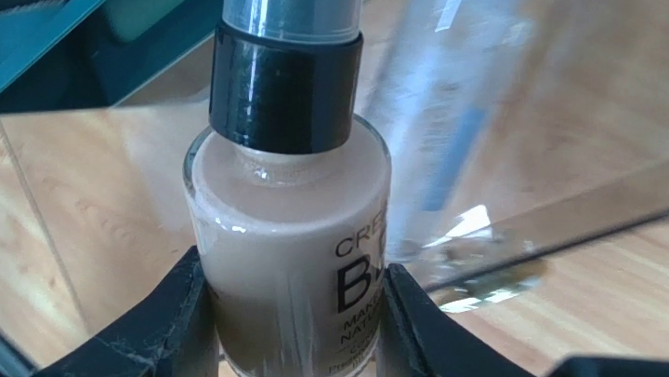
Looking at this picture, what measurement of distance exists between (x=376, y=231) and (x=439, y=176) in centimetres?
10.5

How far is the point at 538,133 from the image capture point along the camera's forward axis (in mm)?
301

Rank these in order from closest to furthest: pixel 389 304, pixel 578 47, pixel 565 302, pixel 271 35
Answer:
pixel 271 35 → pixel 389 304 → pixel 578 47 → pixel 565 302

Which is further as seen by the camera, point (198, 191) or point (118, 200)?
point (118, 200)

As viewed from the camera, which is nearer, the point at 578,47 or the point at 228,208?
the point at 228,208

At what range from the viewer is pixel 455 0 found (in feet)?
0.639

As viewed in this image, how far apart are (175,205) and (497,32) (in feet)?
0.926

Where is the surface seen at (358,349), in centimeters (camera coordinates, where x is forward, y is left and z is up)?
(12.3, -0.5, -3.3)

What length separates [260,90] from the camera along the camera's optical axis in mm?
91

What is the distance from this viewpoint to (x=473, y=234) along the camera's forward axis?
1.061ft

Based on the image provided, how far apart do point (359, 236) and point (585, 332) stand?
243 mm

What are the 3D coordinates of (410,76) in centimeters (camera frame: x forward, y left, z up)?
(20.2, -2.5, 3.7)

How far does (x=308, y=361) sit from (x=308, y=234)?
0.031 m

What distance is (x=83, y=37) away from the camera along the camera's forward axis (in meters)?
0.310

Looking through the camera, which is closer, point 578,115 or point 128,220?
point 578,115

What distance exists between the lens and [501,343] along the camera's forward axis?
32.6cm

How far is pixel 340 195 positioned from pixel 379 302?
3.1cm

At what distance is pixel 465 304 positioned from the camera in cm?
32.8

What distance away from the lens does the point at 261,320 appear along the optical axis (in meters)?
0.111

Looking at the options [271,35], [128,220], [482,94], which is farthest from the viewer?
[128,220]

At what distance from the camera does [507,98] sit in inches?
11.99

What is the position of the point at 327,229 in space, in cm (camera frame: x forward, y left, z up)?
(10.1, 0.1, -0.7)

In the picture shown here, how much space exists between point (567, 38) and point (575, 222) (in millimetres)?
89
